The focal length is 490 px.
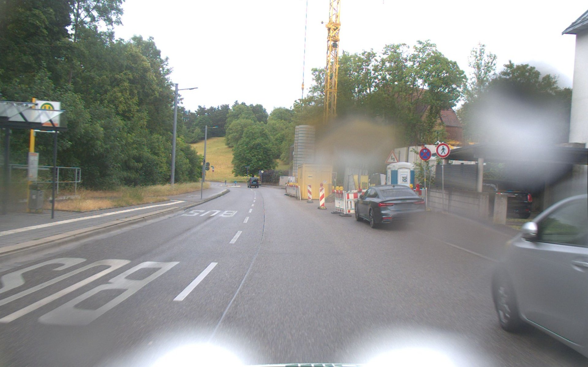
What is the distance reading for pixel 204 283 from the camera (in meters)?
7.35

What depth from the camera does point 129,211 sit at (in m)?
18.9

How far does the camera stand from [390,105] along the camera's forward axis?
55.4 metres

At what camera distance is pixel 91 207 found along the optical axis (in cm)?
1777

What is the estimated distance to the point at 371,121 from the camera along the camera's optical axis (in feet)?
182

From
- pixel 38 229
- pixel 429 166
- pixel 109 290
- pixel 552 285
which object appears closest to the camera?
pixel 552 285

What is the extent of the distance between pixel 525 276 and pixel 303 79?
4605 cm

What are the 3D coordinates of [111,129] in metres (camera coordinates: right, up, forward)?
(-11.36, 2.95, 30.07)

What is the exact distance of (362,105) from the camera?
5457 cm

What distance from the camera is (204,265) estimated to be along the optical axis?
8809 mm

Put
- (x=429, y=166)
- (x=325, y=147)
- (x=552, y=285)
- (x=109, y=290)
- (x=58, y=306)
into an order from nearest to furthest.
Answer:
(x=552, y=285)
(x=58, y=306)
(x=109, y=290)
(x=429, y=166)
(x=325, y=147)

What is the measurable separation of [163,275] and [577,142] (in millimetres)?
20559

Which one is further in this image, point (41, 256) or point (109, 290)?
point (41, 256)

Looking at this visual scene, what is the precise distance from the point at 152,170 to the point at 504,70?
46141mm

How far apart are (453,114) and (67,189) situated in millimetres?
55301

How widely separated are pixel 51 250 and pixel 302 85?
4161cm

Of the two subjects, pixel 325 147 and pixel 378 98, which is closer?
pixel 325 147

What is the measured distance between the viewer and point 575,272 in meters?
4.01

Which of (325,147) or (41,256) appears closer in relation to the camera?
(41,256)

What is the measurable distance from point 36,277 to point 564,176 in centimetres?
2231

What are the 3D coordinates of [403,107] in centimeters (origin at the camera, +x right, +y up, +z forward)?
(1399, 931, 6588)

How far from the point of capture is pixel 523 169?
967 inches

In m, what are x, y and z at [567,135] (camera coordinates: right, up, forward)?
(12.75, 2.02, 23.46)
